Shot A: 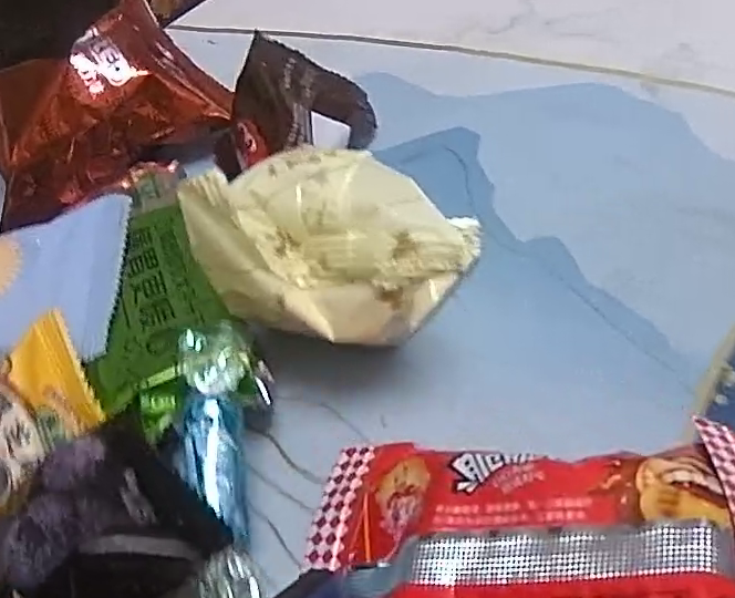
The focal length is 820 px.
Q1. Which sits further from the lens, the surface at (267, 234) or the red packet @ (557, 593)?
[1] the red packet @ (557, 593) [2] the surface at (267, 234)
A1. 2

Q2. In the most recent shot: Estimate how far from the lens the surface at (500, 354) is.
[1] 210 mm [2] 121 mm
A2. 1

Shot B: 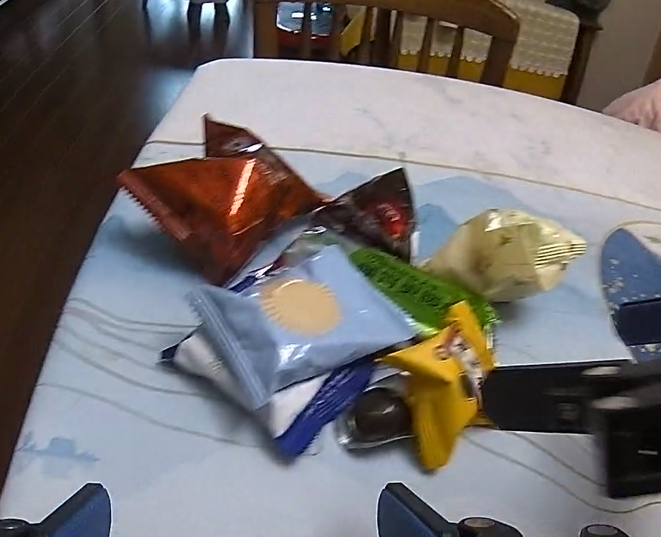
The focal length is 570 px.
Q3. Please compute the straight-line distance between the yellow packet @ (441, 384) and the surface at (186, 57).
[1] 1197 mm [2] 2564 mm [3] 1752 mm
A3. 2

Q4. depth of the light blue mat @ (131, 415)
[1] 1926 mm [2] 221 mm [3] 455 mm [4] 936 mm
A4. 2

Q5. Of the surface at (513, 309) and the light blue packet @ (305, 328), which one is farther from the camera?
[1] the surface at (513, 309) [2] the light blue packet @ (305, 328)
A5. 1

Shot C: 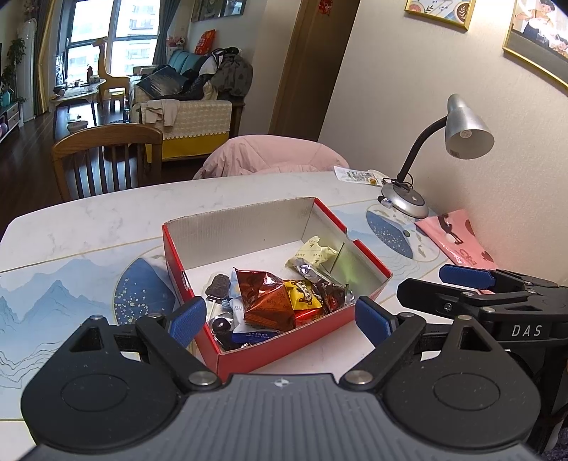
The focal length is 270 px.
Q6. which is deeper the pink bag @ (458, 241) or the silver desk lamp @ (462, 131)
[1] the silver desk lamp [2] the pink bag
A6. 2

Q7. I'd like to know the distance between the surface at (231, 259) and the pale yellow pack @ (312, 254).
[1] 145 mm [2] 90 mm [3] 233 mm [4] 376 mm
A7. 1

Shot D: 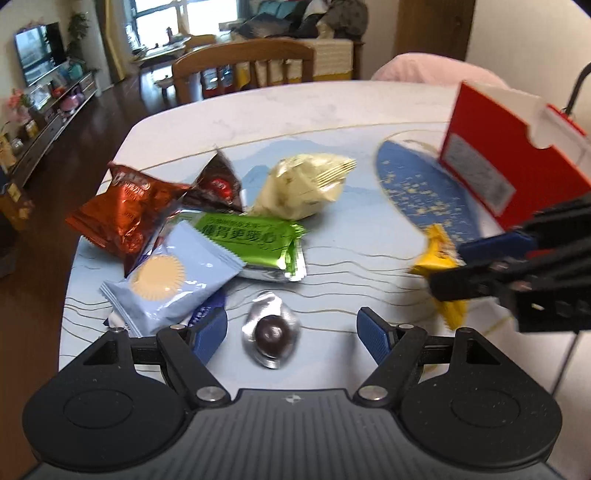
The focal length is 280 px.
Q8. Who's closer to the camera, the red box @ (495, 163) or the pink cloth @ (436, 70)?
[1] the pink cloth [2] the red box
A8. 2

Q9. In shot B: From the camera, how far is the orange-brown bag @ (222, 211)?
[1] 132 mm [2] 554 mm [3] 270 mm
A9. 3

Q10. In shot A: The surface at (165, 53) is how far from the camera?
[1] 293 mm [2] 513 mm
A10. 1

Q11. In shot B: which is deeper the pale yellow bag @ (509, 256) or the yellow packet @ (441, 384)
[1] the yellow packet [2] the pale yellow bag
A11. 2

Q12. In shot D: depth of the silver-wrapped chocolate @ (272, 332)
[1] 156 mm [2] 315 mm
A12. 1

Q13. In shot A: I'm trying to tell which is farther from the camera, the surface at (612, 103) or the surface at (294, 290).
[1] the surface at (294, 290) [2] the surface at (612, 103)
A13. 2

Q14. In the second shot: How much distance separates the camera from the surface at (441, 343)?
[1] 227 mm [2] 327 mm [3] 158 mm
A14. 1

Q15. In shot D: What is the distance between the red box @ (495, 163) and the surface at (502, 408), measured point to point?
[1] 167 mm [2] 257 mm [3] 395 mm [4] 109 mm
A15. 2

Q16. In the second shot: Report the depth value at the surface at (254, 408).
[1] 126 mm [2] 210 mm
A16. 2

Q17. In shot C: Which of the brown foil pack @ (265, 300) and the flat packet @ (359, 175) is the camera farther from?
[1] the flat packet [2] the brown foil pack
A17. 1

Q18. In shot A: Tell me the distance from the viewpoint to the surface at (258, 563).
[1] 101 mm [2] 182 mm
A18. 2

